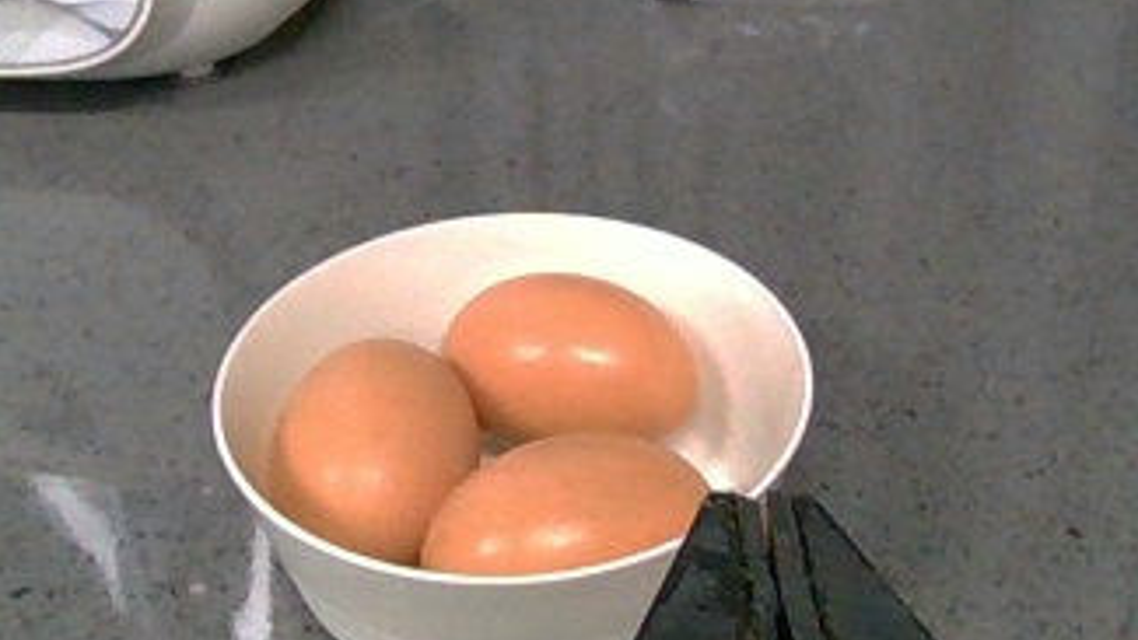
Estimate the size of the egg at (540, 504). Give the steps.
Physical size ~ 5.1 cm
Opposite edges: (438, 515), (706, 488)
Size in pixels = sqrt((706 - 438)**2 + (515 - 488)**2) = 269 px
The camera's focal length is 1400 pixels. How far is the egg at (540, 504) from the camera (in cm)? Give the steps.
Distance from the camera = focal length * physical size / size in pixels = 1400 * 5.1 / 269 = 26.5 cm
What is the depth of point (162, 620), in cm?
28.8
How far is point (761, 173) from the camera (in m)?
0.453
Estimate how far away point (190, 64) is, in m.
0.502
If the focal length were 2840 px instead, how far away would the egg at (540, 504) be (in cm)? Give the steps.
Distance from the camera = focal length * physical size / size in pixels = 2840 * 5.1 / 269 = 53.8 cm
